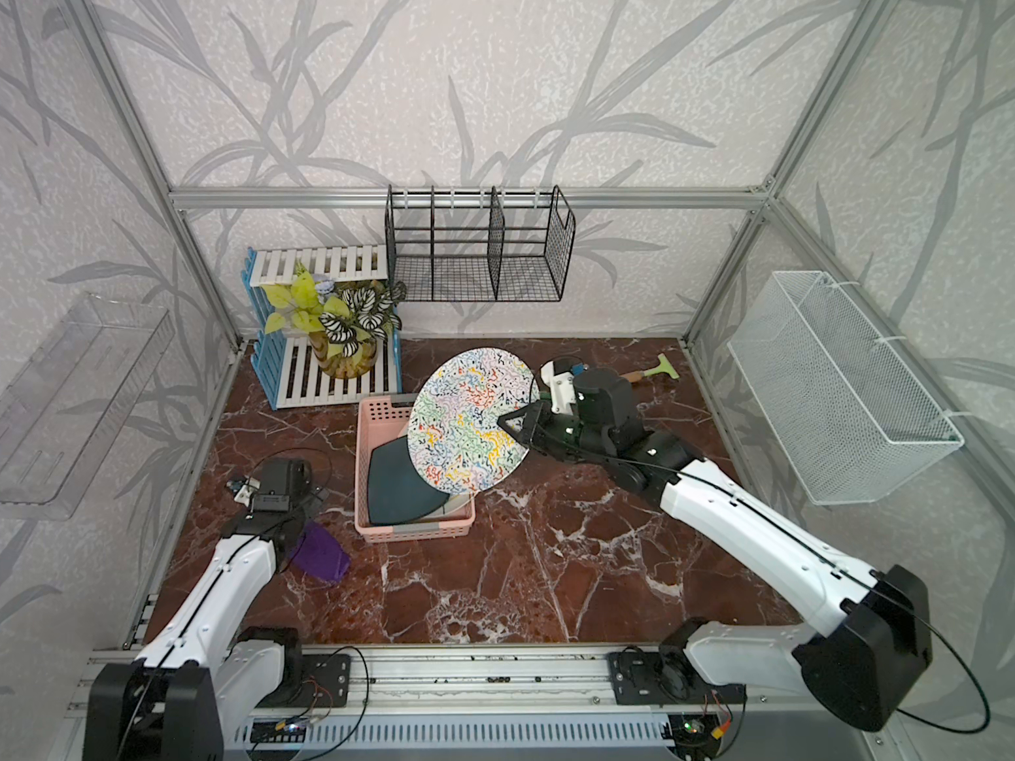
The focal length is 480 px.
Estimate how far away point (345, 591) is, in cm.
83.9
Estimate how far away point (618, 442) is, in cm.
58.1
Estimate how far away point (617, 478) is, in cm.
56.8
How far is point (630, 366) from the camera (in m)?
1.180
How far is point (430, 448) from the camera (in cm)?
82.6
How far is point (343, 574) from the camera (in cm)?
85.3
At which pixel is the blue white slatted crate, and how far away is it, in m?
(286, 372), 1.141 m
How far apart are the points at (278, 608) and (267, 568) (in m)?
0.305
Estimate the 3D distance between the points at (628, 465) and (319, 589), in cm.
58.4
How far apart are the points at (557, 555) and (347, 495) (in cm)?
41.6
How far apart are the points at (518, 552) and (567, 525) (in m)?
0.111
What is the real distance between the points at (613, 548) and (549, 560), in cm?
12.4
